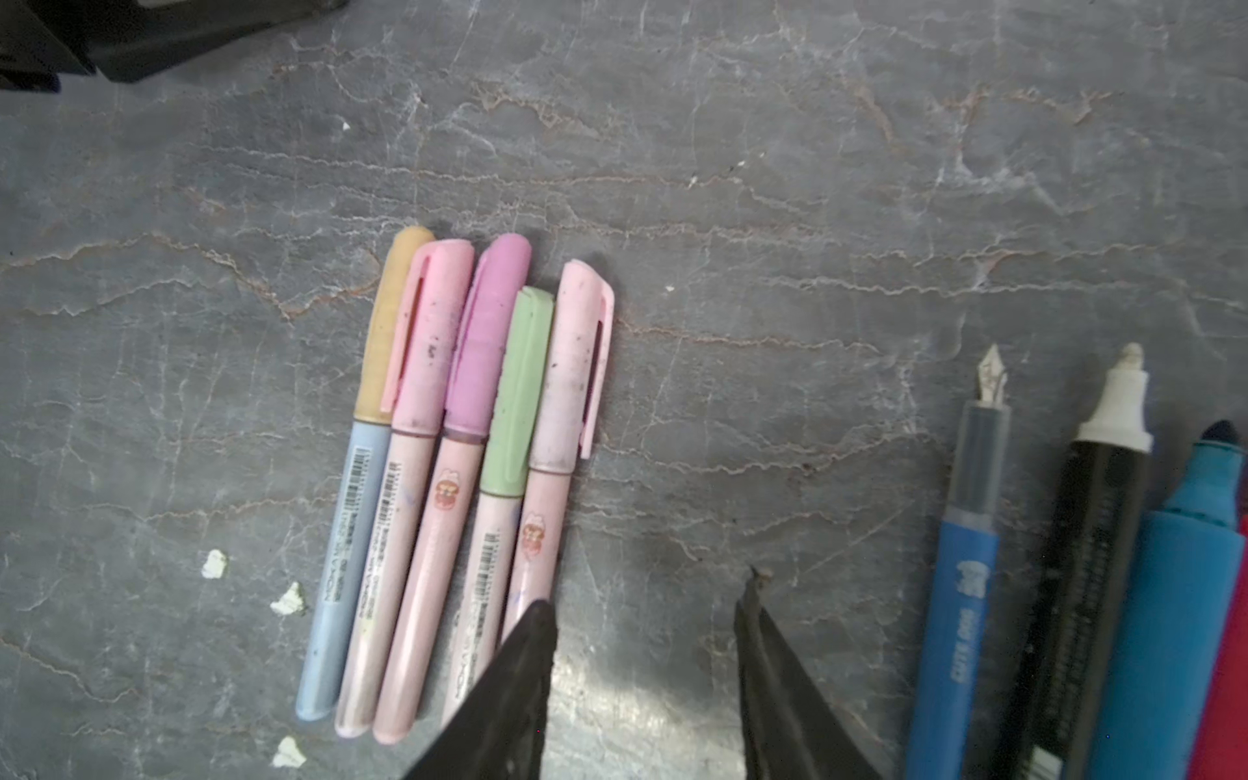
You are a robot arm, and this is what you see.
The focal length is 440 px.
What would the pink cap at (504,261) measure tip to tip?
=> 2.3 inches.
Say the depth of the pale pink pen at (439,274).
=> 5.3 inches.
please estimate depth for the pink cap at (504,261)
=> 5.3 inches.
